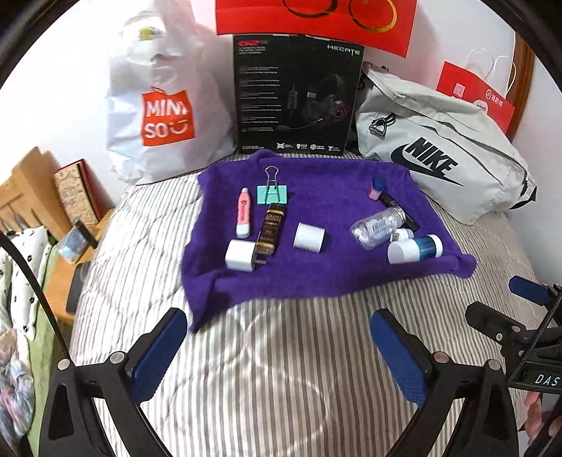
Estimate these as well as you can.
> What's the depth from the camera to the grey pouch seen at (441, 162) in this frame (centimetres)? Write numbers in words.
thirty centimetres
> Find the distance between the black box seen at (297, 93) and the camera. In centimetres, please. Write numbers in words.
thirty-two centimetres
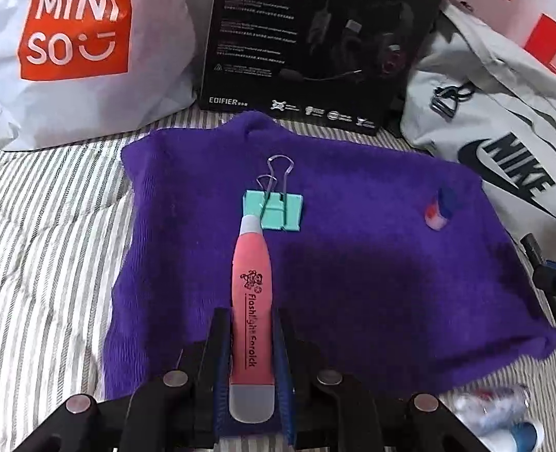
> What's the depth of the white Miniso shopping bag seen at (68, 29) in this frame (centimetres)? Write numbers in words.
fourteen centimetres
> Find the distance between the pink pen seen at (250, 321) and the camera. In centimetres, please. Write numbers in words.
eleven centimetres
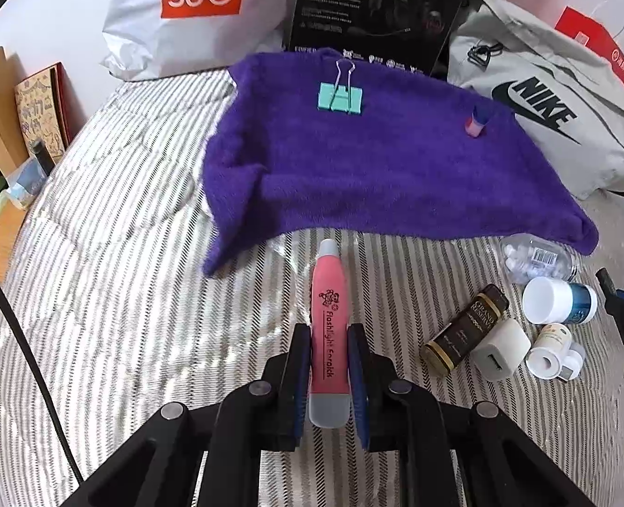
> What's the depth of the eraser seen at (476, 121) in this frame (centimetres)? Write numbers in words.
twenty-six centimetres
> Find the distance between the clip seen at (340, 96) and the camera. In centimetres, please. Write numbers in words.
twenty-five centimetres
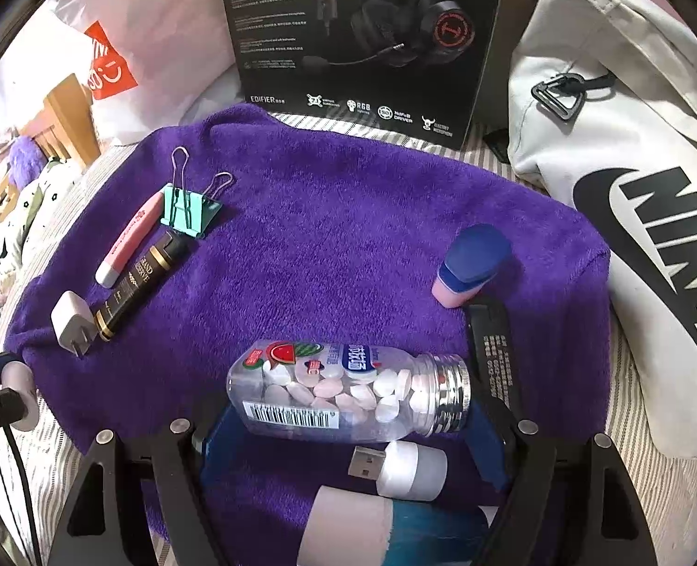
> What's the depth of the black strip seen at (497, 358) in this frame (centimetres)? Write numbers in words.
eleven centimetres
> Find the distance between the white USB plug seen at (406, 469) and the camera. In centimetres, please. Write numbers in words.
eight centimetres
